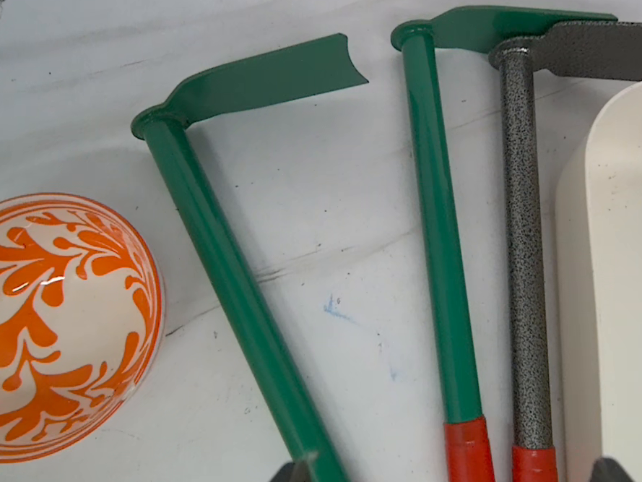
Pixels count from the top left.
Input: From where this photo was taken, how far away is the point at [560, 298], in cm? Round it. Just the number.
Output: 27
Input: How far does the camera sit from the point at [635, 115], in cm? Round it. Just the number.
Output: 26
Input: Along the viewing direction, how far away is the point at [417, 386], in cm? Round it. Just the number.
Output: 29
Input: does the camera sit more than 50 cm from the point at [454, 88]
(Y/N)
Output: N.
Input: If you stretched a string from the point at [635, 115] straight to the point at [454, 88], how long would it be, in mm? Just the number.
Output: 117
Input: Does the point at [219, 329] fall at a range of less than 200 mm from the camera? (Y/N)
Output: N.
